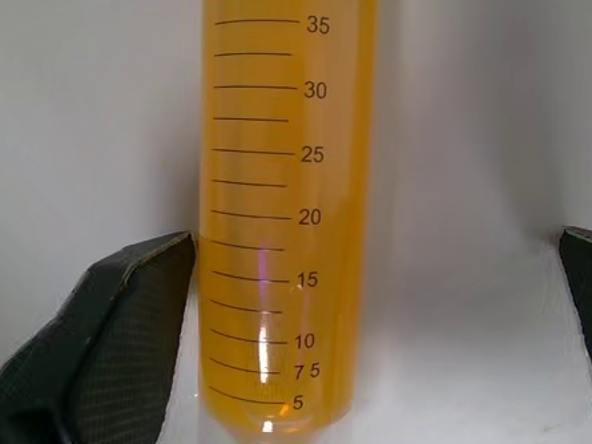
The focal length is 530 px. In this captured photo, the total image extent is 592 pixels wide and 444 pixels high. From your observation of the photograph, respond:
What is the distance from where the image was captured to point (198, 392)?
101 millimetres

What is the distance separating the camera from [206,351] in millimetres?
95

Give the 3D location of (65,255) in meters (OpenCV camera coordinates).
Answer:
(-0.048, 0.007, 0.112)

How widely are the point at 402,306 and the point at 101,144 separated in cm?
6.9

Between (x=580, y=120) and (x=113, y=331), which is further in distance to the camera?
(x=580, y=120)

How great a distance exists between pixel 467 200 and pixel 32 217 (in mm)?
89

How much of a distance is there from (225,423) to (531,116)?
8.0cm

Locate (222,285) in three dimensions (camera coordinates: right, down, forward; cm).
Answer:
(-1.2, 1.1, 9.0)

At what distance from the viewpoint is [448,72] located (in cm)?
9.7

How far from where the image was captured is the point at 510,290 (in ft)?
0.338

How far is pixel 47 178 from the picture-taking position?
0.110 metres

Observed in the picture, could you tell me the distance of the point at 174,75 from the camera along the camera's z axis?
104 mm

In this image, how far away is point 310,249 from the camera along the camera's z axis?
86 mm

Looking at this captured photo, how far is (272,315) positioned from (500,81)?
6.1 cm

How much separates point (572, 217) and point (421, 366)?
0.139 ft

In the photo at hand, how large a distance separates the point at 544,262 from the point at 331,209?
0.154 feet

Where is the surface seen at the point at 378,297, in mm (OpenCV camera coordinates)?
(17, 15, 105)

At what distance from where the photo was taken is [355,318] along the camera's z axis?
95mm

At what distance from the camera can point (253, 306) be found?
0.287ft

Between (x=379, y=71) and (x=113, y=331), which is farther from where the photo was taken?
(x=379, y=71)
